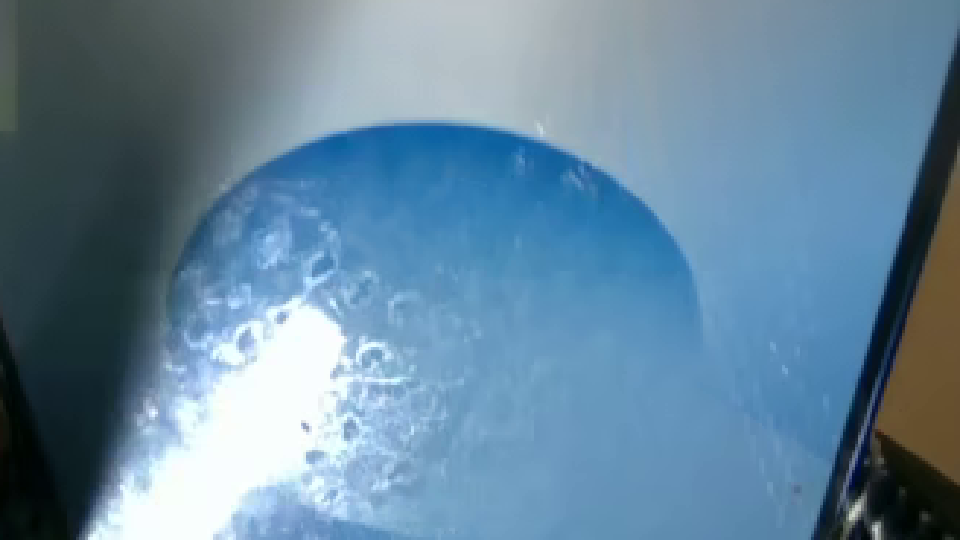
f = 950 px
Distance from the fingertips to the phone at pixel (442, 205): 0.038m.
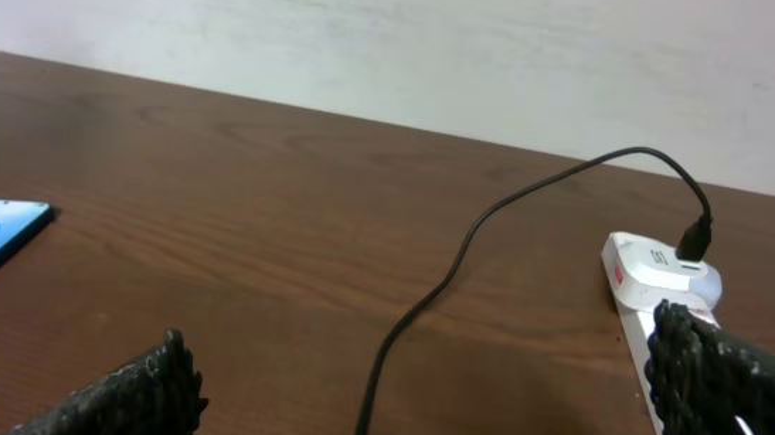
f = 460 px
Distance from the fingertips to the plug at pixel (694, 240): 0.310m.
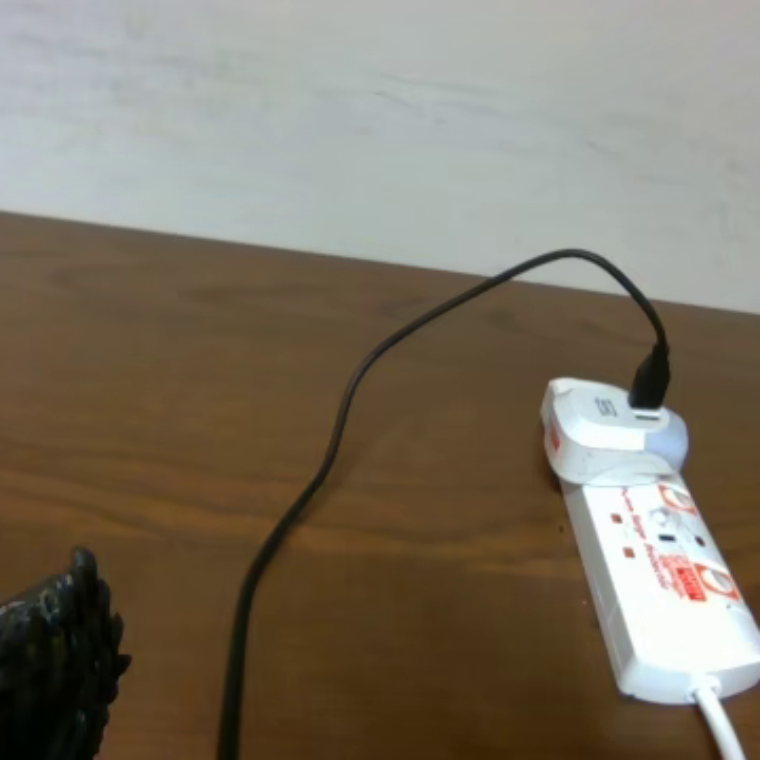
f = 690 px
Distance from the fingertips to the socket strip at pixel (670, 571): 0.240m.
